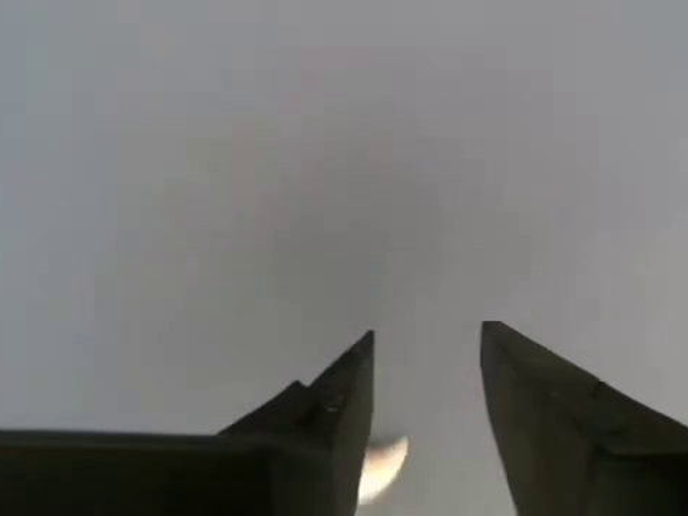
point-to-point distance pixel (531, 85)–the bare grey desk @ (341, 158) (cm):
5.6
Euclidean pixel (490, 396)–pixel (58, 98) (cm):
12.4
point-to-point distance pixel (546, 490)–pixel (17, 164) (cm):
13.8
